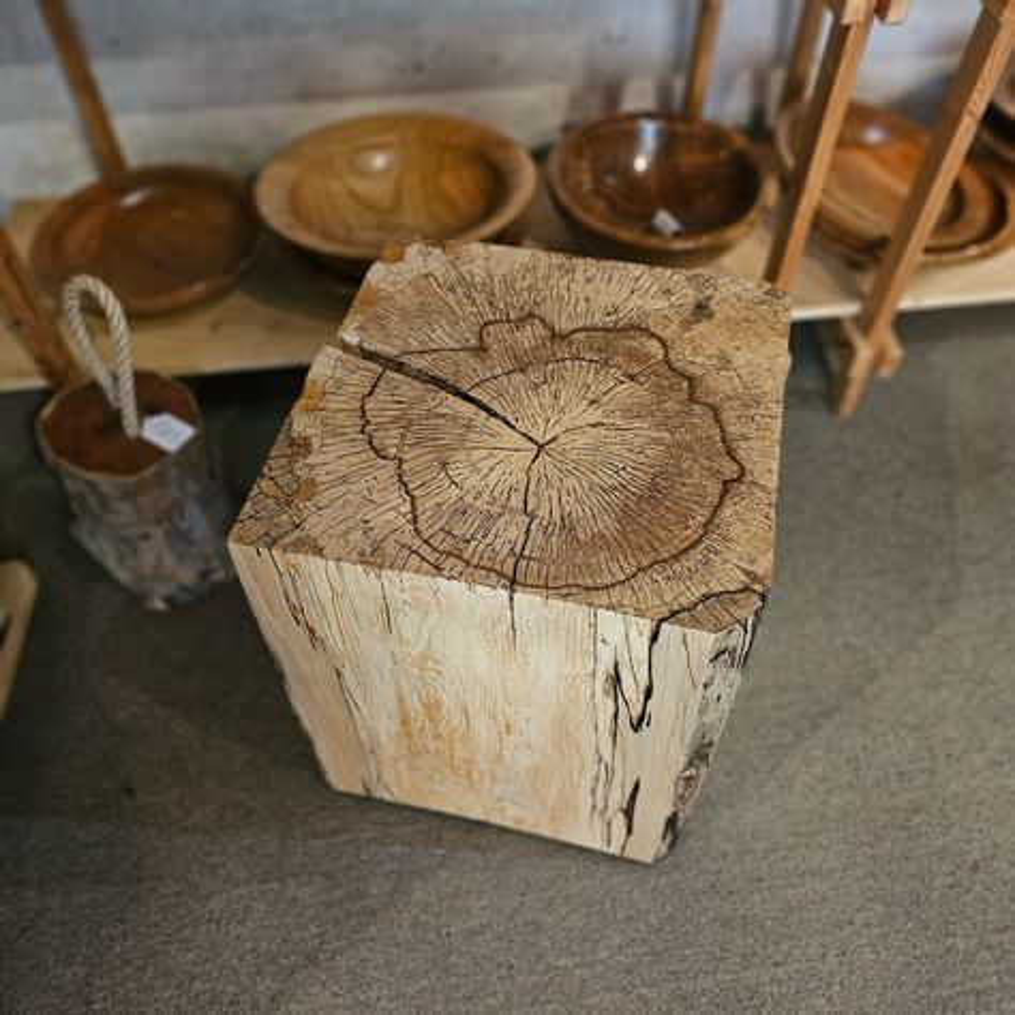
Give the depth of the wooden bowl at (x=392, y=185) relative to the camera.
~1701 mm.
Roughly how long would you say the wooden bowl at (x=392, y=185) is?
~310 mm.
